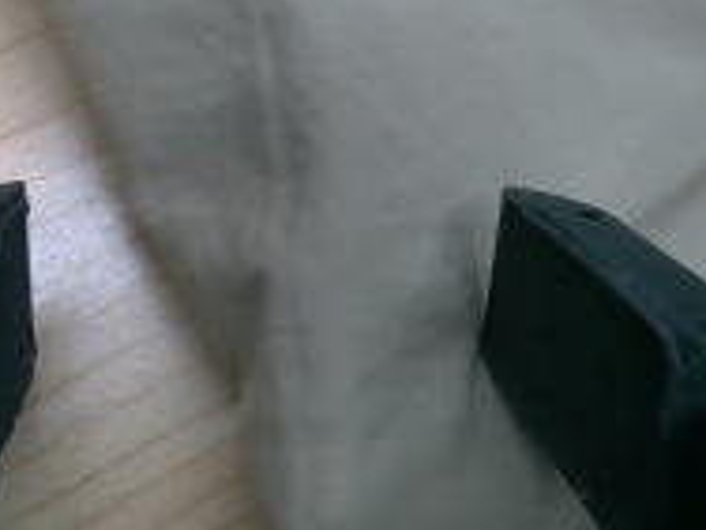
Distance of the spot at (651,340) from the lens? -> 7.7 centimetres.
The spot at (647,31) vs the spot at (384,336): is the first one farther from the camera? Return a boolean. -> True
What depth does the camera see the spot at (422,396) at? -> 9.8 centimetres.
